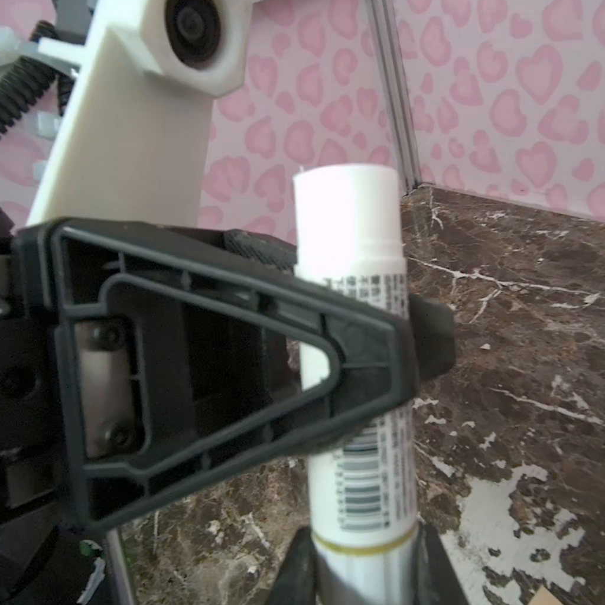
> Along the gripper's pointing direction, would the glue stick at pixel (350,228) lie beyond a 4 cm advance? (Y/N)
N.
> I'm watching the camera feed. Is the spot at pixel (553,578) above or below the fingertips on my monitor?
Below.
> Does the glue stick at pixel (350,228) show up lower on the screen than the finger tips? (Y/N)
N.
